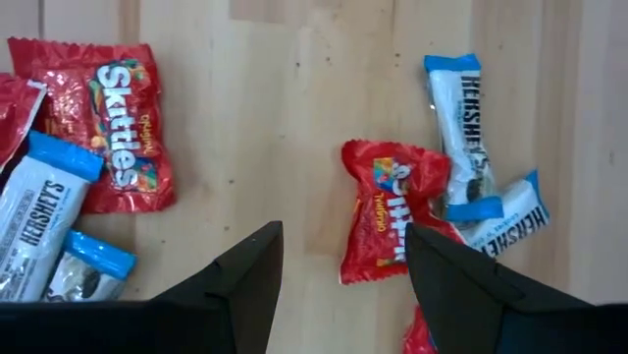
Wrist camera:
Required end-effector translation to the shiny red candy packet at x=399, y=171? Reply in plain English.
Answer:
3.0 centimeters right, 0.6 centimeters up and 5.1 centimeters forward to reach the shiny red candy packet at x=399, y=171.
